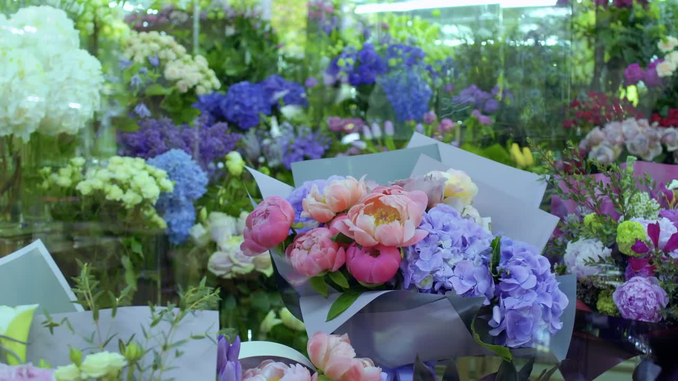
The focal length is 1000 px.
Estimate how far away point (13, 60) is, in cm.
176.5
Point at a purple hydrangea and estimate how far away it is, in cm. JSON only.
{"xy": [525, 297], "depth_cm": 113.9}
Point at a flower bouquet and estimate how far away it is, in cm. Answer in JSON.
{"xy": [412, 254], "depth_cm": 115.9}
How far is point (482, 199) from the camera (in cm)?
133.9
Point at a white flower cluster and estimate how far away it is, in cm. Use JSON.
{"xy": [116, 184], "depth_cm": 209.8}
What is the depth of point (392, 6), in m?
3.020
